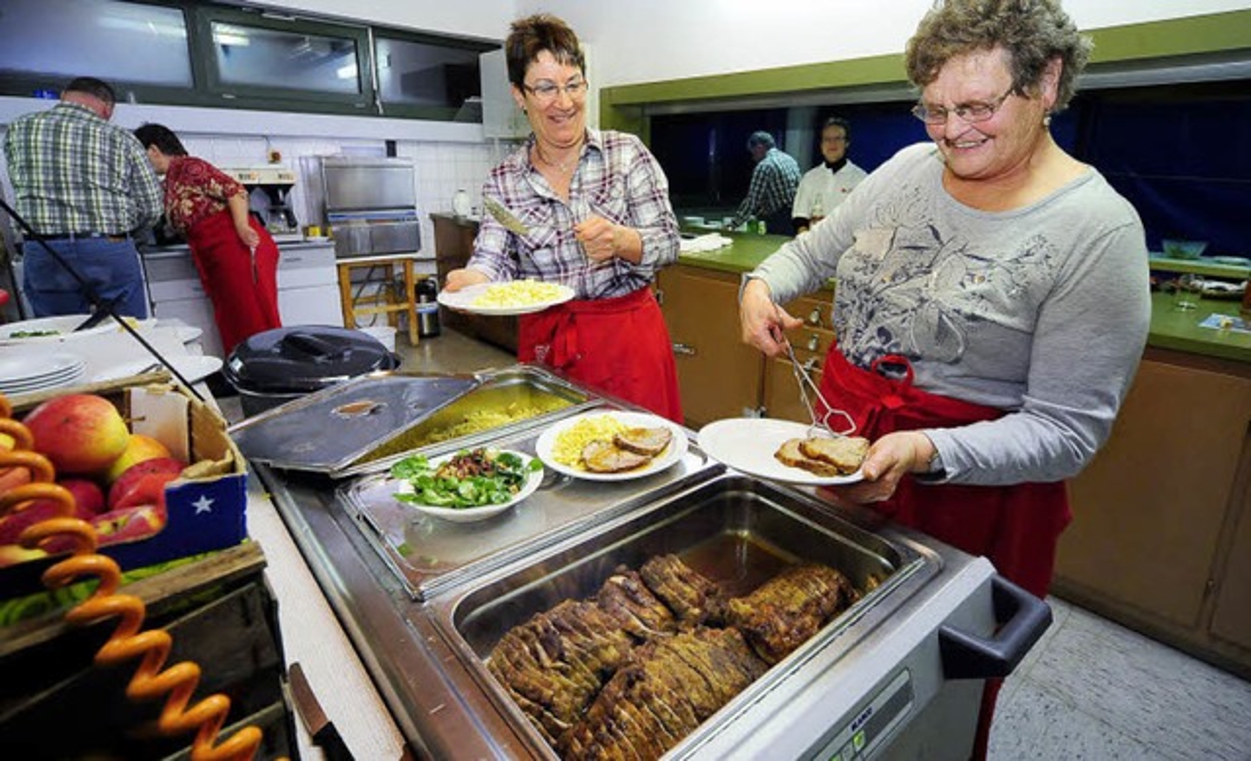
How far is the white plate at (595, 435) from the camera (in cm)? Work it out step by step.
Opposite edges: (534, 446), (687, 446)
Physical size: about 29.2 cm
Size in the image = 687 - 534 = 153 px
Focal length: about 650 px
Distance = focal length * physical size / size in the image = 650 * 29.2 / 153 = 124.1 cm
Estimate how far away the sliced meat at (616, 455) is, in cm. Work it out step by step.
Opposite edges: (581, 458), (652, 458)
Physical size: about 12.7 cm
Size in the image = 652 - 581 = 71 px
Distance = focal length * physical size / size in the image = 650 * 12.7 / 71 = 116.3 cm
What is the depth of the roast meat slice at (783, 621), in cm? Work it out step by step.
Opposite edges: (745, 640), (839, 571)
Physical size: about 16.2 cm
Size in the image = sqrt((839 - 745)^2 + (640 - 571)^2) = 117 px
Distance = focal length * physical size / size in the image = 650 * 16.2 / 117 = 90.0 cm
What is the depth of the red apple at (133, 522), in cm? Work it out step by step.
Opposite edges: (94, 529), (164, 515)
Physical size: about 5.1 cm
Size in the image = sqrt((164 - 94)^2 + (529 - 515)^2) = 71 px
Distance = focal length * physical size / size in the image = 650 * 5.1 / 71 = 46.7 cm
